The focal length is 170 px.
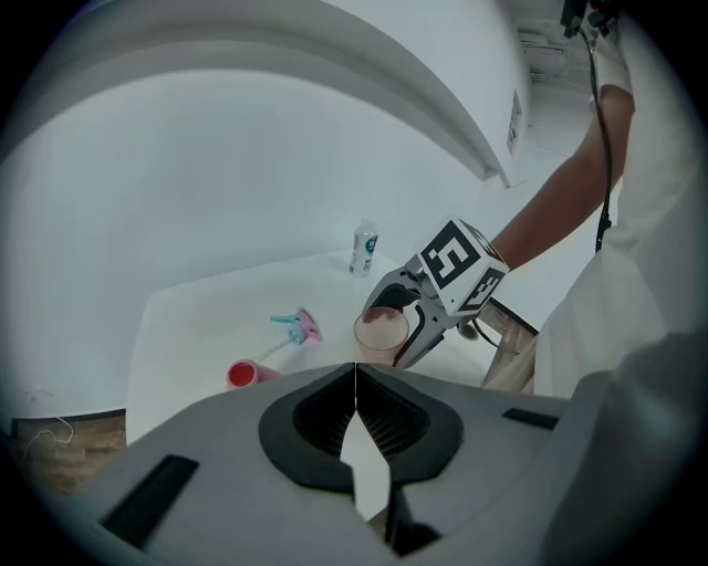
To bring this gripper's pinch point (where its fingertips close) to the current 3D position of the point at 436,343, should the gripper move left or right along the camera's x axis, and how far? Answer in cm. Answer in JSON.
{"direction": "right", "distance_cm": 9.3}

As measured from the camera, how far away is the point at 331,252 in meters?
0.64

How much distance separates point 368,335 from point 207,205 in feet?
1.69

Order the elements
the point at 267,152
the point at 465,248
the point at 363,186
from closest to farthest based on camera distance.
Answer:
the point at 465,248 → the point at 267,152 → the point at 363,186

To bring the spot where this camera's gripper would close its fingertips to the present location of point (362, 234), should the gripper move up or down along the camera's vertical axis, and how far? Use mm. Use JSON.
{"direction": "up", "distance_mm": 188}

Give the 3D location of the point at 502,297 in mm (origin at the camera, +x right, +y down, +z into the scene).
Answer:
(1960, 199, 1789)

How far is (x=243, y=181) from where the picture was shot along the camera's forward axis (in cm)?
36.8

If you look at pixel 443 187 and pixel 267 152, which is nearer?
pixel 267 152

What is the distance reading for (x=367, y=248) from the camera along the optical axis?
0.47 meters

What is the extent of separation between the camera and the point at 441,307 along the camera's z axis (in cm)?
17.6

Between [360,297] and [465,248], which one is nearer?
[465,248]

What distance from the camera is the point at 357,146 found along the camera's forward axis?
49.0 cm

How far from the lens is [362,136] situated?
1.557 feet

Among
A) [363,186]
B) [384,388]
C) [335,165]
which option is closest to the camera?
[384,388]

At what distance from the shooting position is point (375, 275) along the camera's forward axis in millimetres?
545

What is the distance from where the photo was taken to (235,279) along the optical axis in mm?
421

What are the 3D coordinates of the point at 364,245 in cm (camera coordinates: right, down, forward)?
(2.7, -10.5, 46.6)

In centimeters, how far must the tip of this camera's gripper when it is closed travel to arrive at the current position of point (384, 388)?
3.5

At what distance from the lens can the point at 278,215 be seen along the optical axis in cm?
47.5

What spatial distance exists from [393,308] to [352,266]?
0.951ft

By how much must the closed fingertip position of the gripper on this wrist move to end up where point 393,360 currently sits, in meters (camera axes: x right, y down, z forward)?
(0.044, 0.052, 0.101)

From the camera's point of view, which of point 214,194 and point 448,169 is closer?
point 214,194

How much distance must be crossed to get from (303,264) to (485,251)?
500 millimetres

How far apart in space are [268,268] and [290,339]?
0.29m

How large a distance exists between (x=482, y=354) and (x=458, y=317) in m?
0.29

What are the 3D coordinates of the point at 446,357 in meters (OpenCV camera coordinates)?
(0.197, 0.161, 0.317)

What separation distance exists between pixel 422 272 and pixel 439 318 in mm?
57
